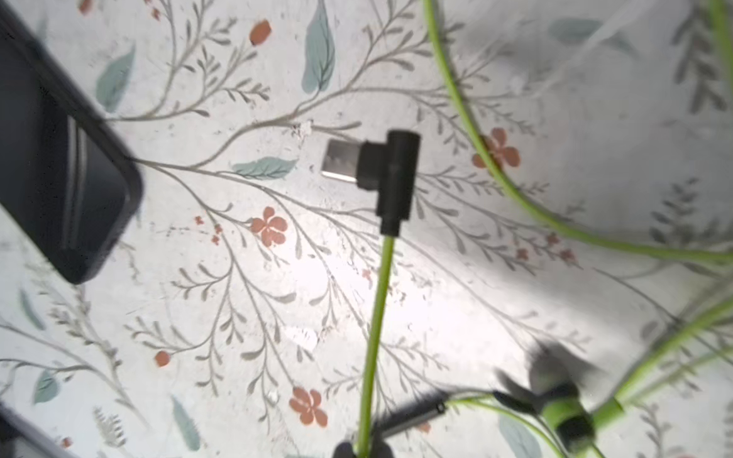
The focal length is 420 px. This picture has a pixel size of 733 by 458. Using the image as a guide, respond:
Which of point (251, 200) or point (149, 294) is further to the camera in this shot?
point (149, 294)

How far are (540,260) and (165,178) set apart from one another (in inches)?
5.89

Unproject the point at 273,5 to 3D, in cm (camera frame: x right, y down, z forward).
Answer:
(-3.2, -7.2, 14.6)

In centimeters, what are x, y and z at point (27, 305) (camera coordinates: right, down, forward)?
(-18.2, 3.8, 22.8)

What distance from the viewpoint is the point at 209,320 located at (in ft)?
0.615

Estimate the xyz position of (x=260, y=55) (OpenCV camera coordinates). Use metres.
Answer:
(-0.038, -0.058, 0.152)

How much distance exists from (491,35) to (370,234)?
7.2 cm

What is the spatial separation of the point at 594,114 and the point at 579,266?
4.3cm

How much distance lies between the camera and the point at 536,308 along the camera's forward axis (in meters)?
0.139

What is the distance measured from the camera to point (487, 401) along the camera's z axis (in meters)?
0.152

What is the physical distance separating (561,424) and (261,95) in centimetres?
14.2

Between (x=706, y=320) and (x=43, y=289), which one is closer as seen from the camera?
(x=706, y=320)

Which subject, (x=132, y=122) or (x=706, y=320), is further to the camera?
(x=132, y=122)

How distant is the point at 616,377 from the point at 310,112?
0.429 feet

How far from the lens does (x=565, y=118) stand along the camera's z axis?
0.407ft

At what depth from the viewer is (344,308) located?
0.163 m

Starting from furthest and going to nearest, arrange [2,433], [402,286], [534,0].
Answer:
[2,433] > [402,286] > [534,0]

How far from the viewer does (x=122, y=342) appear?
0.209 metres

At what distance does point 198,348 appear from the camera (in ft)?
0.635

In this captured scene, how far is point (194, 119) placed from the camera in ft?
0.547

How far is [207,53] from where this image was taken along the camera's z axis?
159 millimetres

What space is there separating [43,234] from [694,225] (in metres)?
0.257

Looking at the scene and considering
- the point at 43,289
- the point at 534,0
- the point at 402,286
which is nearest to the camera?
the point at 534,0
